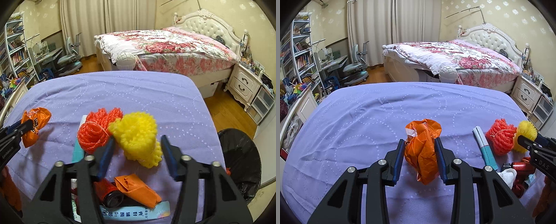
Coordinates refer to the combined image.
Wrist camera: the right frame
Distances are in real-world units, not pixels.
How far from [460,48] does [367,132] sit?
179.2 centimetres

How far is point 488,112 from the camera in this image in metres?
0.234

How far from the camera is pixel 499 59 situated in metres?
1.016

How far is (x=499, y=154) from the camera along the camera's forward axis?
13.9 cm

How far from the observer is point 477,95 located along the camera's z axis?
289 millimetres

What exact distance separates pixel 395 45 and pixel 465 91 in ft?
4.291

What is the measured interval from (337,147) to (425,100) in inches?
9.07

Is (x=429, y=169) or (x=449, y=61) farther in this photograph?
(x=449, y=61)

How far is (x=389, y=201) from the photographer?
103mm

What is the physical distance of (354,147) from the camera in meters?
0.163

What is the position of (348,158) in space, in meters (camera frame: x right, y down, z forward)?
(-0.125, 0.076, 0.145)

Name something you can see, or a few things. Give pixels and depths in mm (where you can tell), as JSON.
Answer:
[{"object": "purple sheet", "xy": [357, 120], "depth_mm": 208}, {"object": "bookshelf", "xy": [301, 51]}, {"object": "desk chair", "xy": [355, 69], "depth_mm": 1549}, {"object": "white tissue", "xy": [507, 175]}, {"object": "crumpled orange plastic bag", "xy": [423, 155], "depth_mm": 98}]

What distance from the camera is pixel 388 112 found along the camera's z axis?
0.762 feet

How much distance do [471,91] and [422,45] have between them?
103.9 cm

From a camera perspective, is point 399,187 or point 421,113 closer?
point 399,187

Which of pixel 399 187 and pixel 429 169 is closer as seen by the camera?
pixel 429 169

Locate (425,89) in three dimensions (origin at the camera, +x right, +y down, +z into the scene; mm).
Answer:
(18, -78, 304)

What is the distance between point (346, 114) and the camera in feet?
0.717
